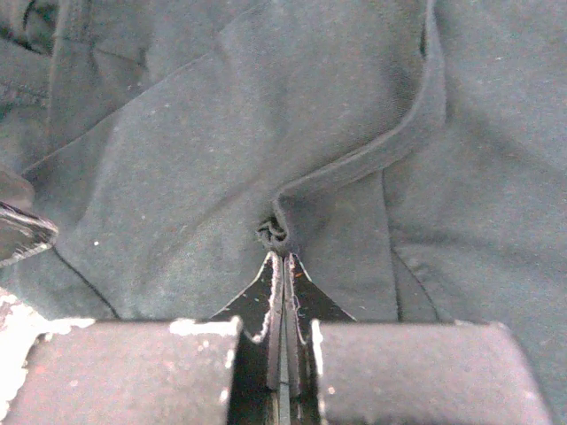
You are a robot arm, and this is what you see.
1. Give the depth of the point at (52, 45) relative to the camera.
6.8 inches.
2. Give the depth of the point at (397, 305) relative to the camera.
6.6 inches.
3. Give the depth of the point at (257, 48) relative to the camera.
6.3 inches.
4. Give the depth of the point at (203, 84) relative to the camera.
6.6 inches.
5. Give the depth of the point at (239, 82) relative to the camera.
6.5 inches.
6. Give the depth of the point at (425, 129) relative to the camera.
5.5 inches.
